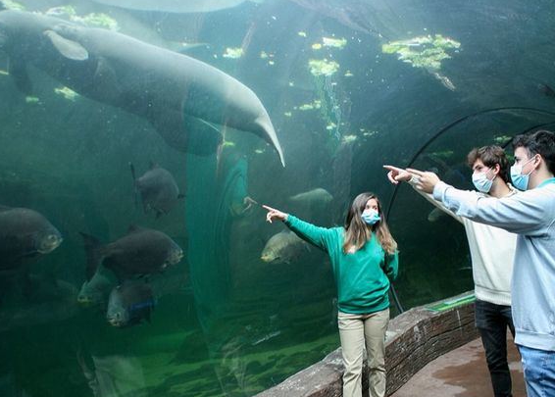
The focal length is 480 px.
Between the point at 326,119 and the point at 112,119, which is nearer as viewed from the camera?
the point at 112,119

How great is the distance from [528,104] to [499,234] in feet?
22.7

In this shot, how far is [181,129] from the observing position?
6891 millimetres

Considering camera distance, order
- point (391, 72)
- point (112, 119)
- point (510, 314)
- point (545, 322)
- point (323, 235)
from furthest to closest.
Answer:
point (391, 72) > point (112, 119) > point (323, 235) > point (510, 314) > point (545, 322)

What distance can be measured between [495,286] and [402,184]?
751cm

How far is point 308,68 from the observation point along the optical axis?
8300mm

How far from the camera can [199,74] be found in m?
6.67

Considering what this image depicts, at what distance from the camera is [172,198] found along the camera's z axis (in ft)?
18.2

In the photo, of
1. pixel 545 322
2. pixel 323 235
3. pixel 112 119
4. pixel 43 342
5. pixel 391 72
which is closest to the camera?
pixel 545 322

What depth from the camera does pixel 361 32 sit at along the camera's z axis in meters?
7.48

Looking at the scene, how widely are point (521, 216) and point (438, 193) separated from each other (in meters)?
0.33

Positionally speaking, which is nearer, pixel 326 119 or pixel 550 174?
pixel 550 174

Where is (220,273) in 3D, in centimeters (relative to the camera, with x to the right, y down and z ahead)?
(-92, 121, 765)

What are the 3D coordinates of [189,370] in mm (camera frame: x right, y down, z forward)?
(-1287, 2515, 6983)

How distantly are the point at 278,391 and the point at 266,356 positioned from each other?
5.02 metres

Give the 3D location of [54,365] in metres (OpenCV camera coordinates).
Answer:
(-2.60, 1.94, 5.54)

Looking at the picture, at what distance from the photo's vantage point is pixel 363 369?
3.72 m

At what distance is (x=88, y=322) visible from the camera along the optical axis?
581 cm

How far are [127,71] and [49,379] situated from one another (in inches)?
148

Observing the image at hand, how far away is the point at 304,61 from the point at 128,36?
3.13m

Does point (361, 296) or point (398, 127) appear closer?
point (361, 296)

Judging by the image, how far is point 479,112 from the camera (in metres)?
9.25

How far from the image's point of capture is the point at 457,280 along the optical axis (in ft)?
41.3
